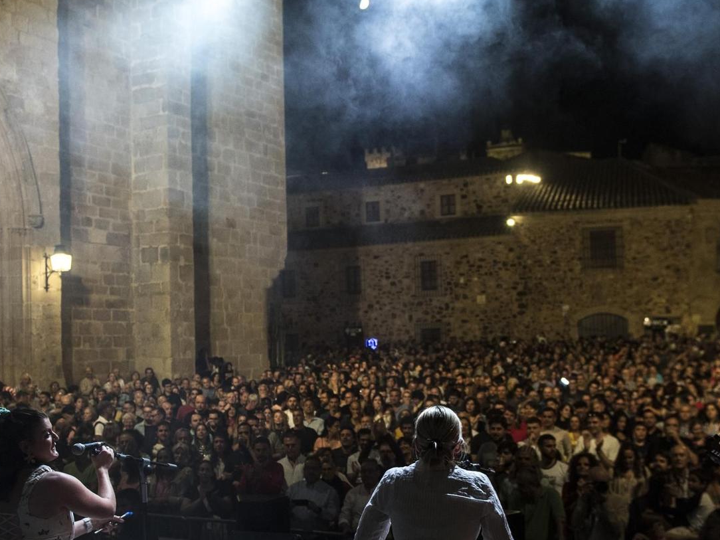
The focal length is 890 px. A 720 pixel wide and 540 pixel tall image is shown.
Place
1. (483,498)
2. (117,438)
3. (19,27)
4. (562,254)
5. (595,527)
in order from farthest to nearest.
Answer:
(562,254) → (19,27) → (117,438) → (595,527) → (483,498)

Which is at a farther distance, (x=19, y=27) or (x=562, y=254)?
(x=562, y=254)

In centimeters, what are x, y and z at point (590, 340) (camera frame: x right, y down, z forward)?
(629, 193, 2412)

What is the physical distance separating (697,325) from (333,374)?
1700 cm

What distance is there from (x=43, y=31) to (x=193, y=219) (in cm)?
336

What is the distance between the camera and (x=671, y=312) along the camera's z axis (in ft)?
88.1

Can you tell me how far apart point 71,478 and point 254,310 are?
37.8 ft

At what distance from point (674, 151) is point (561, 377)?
1056 inches

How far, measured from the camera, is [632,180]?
2862 centimetres

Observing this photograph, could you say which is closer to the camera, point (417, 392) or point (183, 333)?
point (417, 392)

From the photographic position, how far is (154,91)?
44.0 ft

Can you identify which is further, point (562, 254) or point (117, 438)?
point (562, 254)

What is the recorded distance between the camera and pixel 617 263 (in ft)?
89.6

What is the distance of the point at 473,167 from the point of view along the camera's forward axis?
3081cm

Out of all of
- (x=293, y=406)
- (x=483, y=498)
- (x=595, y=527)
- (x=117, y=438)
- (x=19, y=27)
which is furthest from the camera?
(x=19, y=27)

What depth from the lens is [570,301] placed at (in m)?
27.3

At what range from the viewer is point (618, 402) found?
9.64 meters

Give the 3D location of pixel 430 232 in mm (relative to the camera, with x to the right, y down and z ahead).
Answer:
(2293, -1215, 29241)

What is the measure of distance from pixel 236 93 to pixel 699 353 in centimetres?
1009

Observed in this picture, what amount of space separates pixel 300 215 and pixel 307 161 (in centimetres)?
369

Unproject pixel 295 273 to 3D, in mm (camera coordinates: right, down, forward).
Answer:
(-2249, 160, 31017)

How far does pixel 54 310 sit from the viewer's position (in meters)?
12.0

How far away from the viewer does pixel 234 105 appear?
14859 mm
